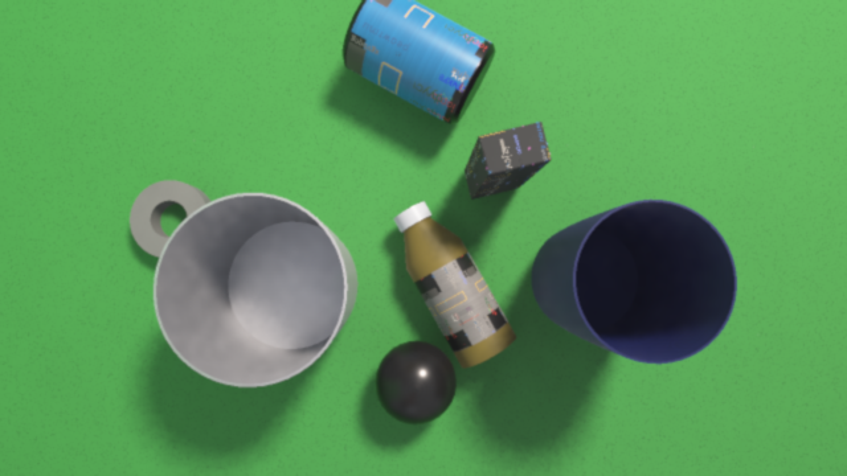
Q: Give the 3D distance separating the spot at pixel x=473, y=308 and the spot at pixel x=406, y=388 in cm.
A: 8.0cm
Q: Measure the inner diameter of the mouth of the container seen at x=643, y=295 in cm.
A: 9.9cm
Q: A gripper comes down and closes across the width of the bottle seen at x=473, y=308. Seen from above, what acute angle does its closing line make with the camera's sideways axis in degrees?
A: 33 degrees
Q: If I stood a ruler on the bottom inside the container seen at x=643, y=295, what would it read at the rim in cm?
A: 14.9cm
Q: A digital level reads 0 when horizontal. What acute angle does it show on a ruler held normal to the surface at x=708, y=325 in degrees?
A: 0 degrees
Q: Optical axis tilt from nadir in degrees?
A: 4 degrees
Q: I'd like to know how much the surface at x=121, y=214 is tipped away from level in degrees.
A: 0 degrees
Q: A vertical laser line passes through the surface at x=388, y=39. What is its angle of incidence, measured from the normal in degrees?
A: 18 degrees
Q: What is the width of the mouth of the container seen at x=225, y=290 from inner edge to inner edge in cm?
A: 12.6cm
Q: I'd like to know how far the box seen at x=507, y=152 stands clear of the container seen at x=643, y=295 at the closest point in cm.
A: 4.8cm
